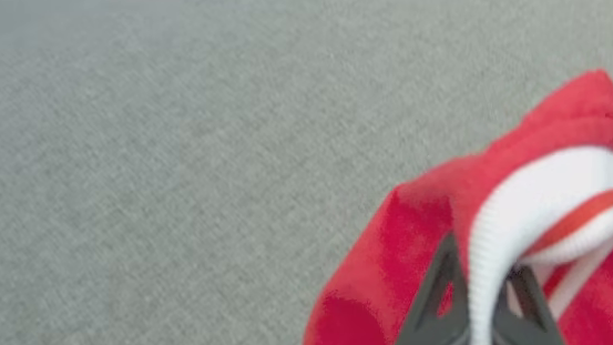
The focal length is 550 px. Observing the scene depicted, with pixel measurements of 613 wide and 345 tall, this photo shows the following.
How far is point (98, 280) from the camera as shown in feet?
0.679

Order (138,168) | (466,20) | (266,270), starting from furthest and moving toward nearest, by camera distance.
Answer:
(466,20), (138,168), (266,270)

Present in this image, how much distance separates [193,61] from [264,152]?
0.075 m

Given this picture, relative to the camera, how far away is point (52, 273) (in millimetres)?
212

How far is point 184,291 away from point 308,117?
0.092 meters

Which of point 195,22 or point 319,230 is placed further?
point 195,22

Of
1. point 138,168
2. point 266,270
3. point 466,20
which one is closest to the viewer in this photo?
point 266,270

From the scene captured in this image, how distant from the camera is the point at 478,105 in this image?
0.793 ft

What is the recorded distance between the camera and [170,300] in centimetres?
19.7

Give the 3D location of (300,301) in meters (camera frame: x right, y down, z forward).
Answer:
(-0.002, 0.044, 0.188)

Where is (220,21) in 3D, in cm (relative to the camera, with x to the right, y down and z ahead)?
(-4.2, -7.8, 30.8)

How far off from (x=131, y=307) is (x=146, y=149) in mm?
74

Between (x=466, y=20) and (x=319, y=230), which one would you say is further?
(x=466, y=20)

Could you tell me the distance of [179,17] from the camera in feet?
1.038

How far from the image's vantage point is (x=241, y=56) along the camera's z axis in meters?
0.284

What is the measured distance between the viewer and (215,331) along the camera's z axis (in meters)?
0.187

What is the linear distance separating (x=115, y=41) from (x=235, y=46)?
6.2 centimetres

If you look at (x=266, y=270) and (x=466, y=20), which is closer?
(x=266, y=270)

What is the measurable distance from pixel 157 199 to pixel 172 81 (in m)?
0.072

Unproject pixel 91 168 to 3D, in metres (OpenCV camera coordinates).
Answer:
(-0.082, -0.001, 0.244)

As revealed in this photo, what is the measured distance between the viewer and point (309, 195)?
0.715ft

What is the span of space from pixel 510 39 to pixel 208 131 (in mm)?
156

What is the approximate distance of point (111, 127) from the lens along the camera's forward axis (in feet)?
0.853
